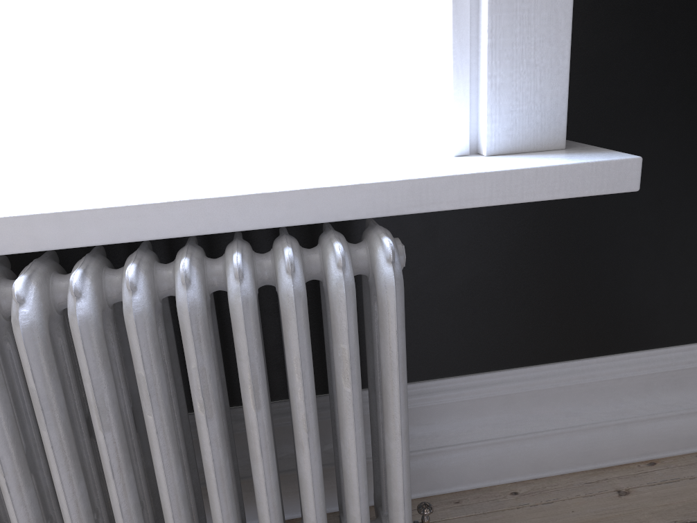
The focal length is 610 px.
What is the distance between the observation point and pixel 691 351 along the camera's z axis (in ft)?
5.50

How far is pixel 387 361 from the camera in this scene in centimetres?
112

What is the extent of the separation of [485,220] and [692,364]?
749mm

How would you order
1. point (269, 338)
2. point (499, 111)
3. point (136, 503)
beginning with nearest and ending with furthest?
point (136, 503) → point (499, 111) → point (269, 338)

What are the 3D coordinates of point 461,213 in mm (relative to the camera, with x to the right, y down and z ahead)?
(266, -115, 1455)

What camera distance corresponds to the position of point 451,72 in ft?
4.10

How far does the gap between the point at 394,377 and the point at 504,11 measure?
73 cm

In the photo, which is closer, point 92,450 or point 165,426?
point 165,426

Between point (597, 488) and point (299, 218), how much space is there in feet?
3.75

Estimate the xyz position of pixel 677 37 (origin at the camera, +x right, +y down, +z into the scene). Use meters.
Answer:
(0.75, -0.51, 1.41)

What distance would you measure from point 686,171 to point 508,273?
505 millimetres

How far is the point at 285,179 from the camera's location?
3.85 feet

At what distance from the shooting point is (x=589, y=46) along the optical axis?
1386mm

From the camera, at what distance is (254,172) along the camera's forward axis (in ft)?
4.18

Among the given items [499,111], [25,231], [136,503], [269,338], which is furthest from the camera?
[269,338]

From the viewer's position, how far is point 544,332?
1591mm

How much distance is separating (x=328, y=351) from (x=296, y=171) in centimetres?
38

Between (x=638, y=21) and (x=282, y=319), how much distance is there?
41.2 inches

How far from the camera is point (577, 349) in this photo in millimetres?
1622

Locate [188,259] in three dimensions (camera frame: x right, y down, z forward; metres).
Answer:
(-0.27, 0.00, 1.04)

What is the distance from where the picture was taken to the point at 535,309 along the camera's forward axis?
1566 millimetres

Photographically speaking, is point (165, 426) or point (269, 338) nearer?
point (165, 426)

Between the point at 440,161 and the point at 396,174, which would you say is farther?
the point at 440,161
